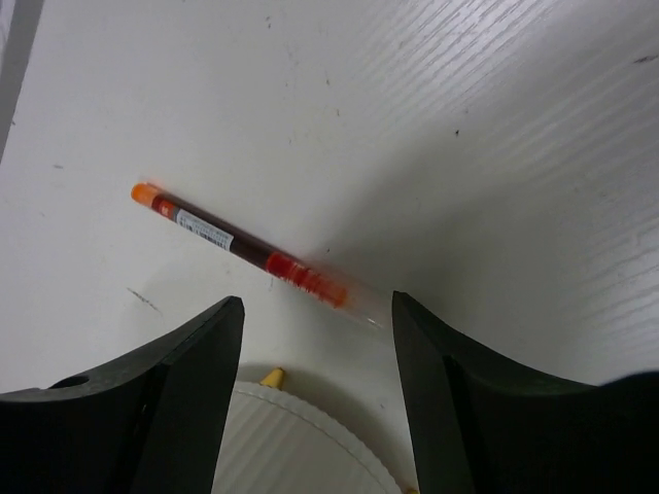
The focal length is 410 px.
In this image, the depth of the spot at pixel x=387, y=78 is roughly 0.126 metres.
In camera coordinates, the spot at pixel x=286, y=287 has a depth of 0.183 metres.
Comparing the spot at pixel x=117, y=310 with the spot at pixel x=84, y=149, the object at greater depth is the spot at pixel x=117, y=310.
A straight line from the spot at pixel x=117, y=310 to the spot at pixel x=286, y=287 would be 0.140 metres long.
